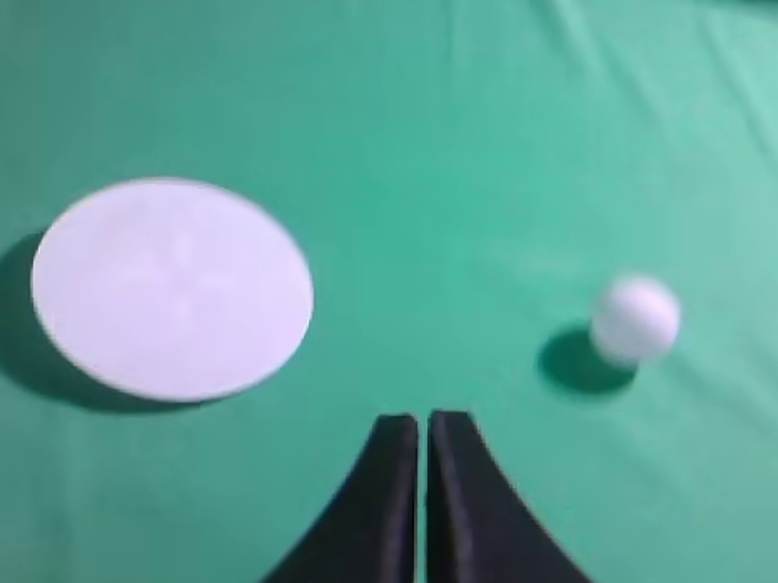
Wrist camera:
The width across the plate located at x=172, y=291 works out to 0.118 metres.
